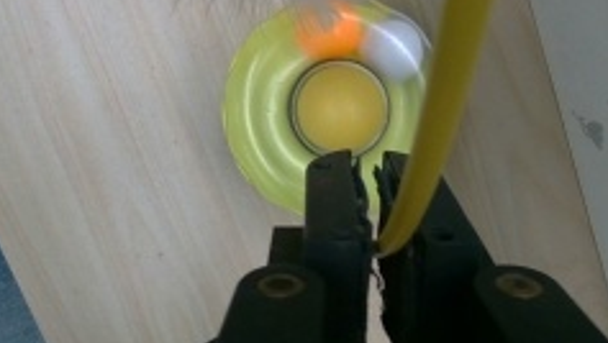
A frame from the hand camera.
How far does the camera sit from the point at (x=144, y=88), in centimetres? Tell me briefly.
The point at (x=144, y=88) sits 25.5 centimetres from the camera.
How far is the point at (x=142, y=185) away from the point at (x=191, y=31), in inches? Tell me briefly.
Straight-line distance, the point at (x=142, y=185) to the point at (x=191, y=31): 2.9 inches.
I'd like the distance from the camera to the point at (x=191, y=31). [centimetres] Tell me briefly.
The point at (x=191, y=31) lies at roughly 25.2 centimetres from the camera.
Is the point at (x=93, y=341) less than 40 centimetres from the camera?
Yes.
